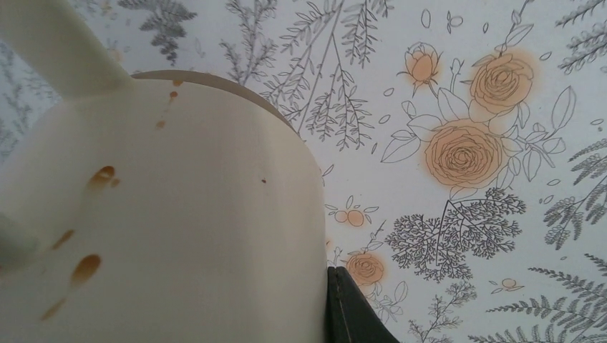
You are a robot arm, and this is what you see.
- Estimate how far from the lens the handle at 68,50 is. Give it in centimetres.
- 6.2 centimetres.
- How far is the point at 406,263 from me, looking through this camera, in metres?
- 0.213 metres.
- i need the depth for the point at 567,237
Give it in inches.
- 6.7 inches.
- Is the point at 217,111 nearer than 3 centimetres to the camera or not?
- No.
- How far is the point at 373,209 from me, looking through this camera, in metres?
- 0.205 metres.
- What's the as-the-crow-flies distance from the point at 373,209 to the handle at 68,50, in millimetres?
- 177 millimetres.
